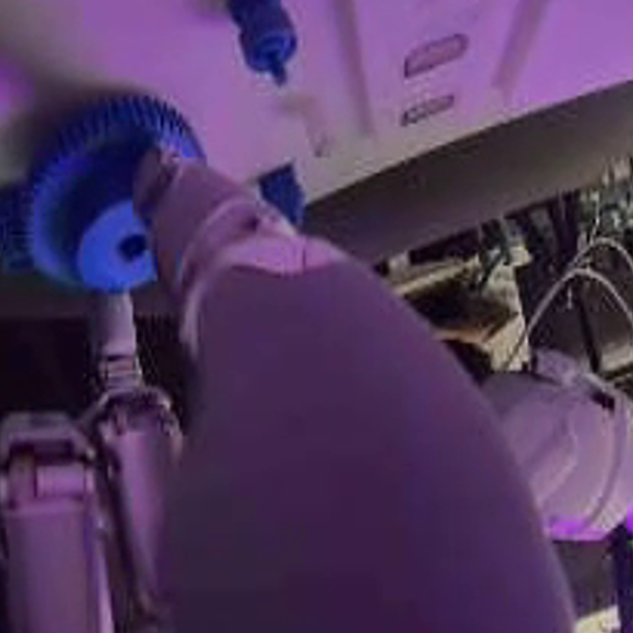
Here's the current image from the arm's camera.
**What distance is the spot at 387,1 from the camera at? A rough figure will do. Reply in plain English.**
About 108 millimeters.

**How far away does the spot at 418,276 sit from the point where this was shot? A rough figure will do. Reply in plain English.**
About 1635 millimeters.

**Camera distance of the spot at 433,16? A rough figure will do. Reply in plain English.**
It's about 121 millimeters away.

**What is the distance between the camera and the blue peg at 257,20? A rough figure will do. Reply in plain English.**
The blue peg at 257,20 sits about 95 millimeters away.

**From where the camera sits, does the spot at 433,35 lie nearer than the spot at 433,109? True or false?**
True.

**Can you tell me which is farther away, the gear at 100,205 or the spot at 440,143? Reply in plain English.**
It's the spot at 440,143.

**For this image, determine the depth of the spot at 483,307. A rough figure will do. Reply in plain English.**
1650 millimeters or so.

